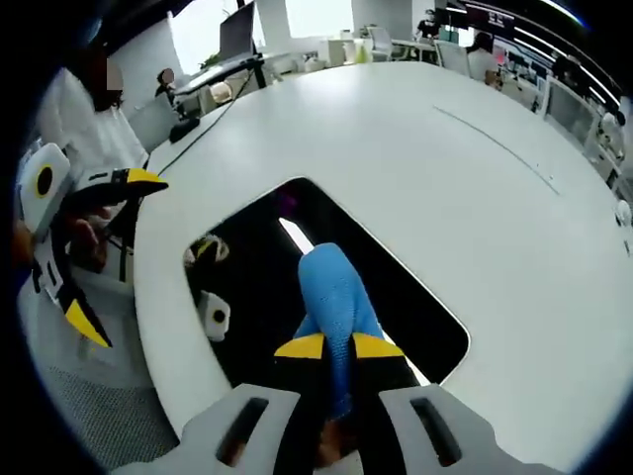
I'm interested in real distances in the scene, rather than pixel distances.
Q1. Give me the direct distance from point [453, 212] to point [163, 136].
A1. Around 169.1 cm.

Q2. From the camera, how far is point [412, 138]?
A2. Around 24.7 cm.

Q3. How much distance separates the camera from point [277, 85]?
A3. Around 48.7 cm.

